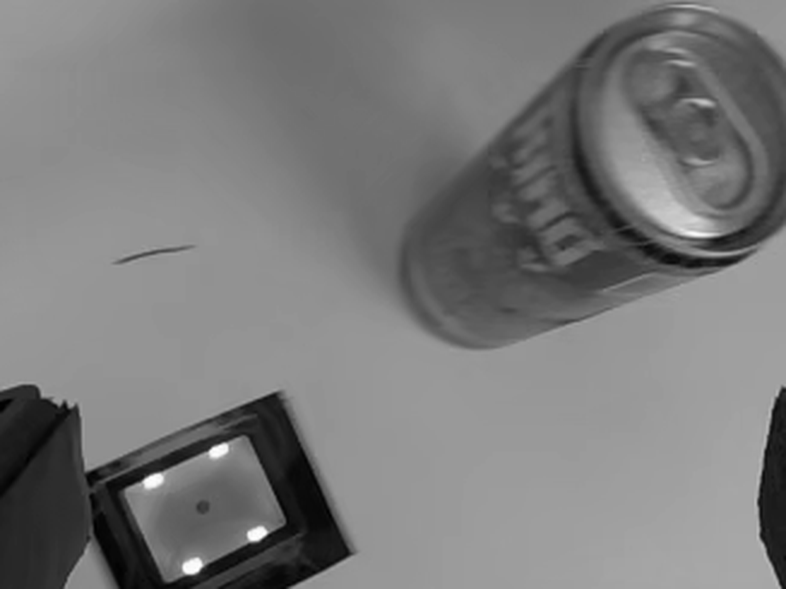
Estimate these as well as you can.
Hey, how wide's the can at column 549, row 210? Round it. 6 centimetres
